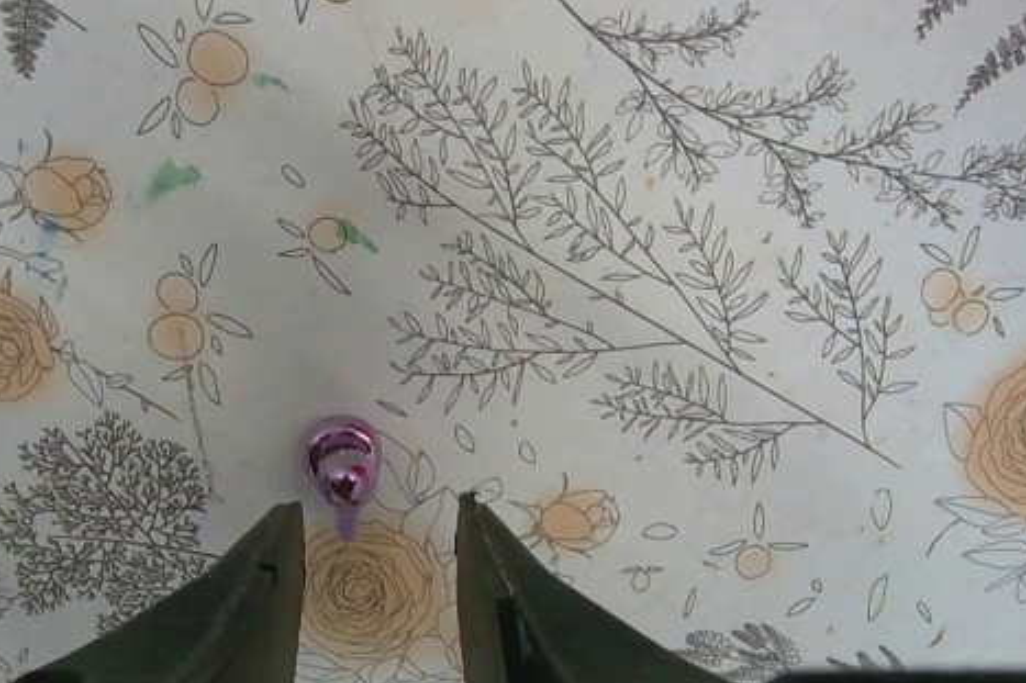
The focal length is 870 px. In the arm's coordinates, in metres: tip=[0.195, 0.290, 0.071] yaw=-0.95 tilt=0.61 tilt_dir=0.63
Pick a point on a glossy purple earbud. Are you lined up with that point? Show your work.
Glossy purple earbud: pixel (346, 451)
Spot straight below the gripper: (383, 429)
Error right in the image ≈ -0.008 m
Error up in the image ≈ -0.005 m
Image right, in the arm's axes = (cos(yaw), sin(yaw)) = (cos(-0.95), sin(-0.95)) = (0.582, -0.813)
Image up, in the arm's axes = (-sin(yaw), cos(yaw)) = (0.813, 0.582)
Move = error right * image right + error up * image up = -0.008 * (0.582, -0.813) + (-0.005) * (0.813, 0.582) = (-0.009, 0.004) m
New position = tip + move = (0.195, 0.290) + (-0.009, 0.004) = (0.186, 0.294) m
Length of the move = sqrt((-0.009)^2 + 0.004^2) = 0.010 m
Lined up (within 0.02 m)? 0.010 < 0.02, so yes
